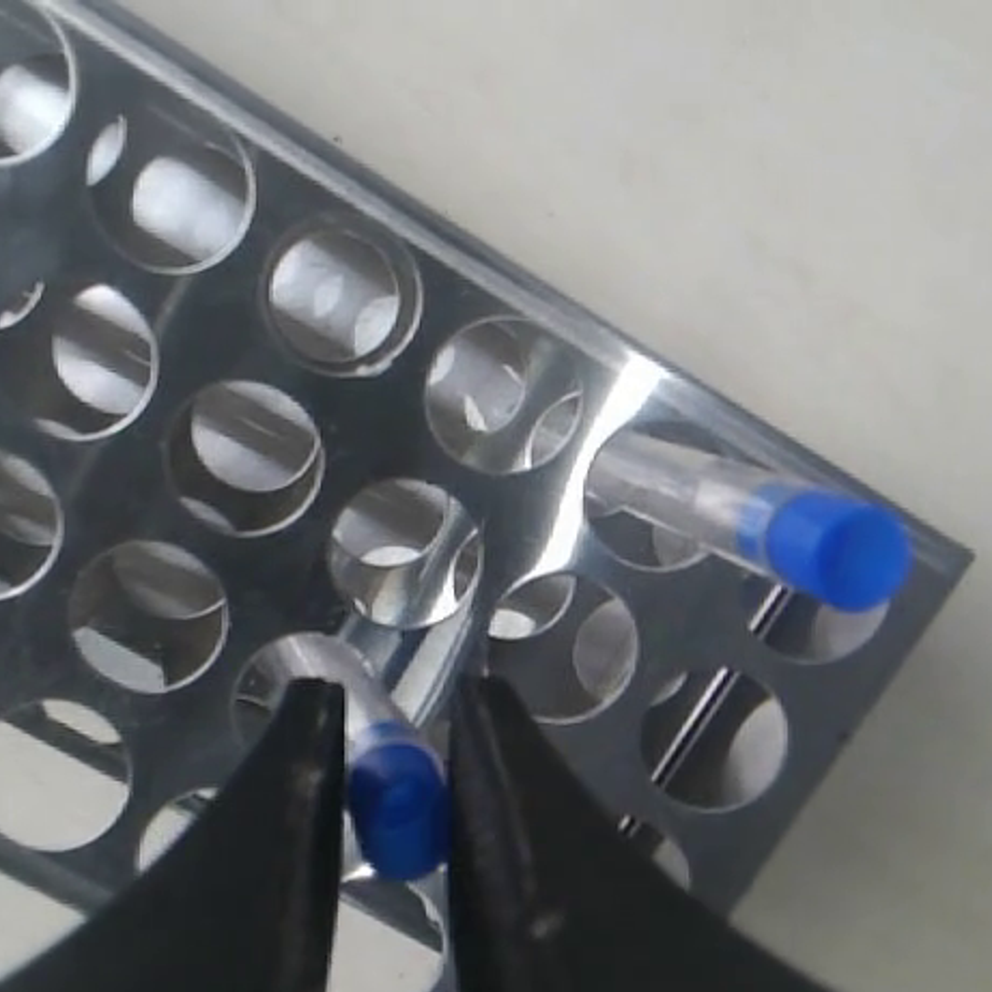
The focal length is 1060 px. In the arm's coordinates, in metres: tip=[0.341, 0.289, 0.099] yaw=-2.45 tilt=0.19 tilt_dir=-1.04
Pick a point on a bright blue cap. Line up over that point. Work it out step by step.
Bright blue cap: pixel (842, 549)
Going straight down, the gripper lands at: (392, 661)
Gap right in the picture ≈ 0.046 m
Gap up in the picture ≈ 0.026 m
Picture right, in the arm's axes = (cos(yaw), sin(yaw)) = (cos(-2.45), sin(-2.45)) = (-0.770, -0.638)
Picture up, in the arm's axes = (-sin(yaw), cos(yaw)) = (0.638, -0.770)
Move = gap right × picture right + gap up × picture up = 0.046 × (-0.770, -0.638) + 0.026 × (0.638, -0.770) = (-0.019, -0.049) m
Target = tip + move = (0.341, 0.289) + (-0.019, -0.049) = (0.322, 0.240) m
Distance to move = √((-0.019)² + (-0.049)²) = 0.053 m
Lined up before the move (within 0.02 m)? 0.053 ≥ 0.02, so no
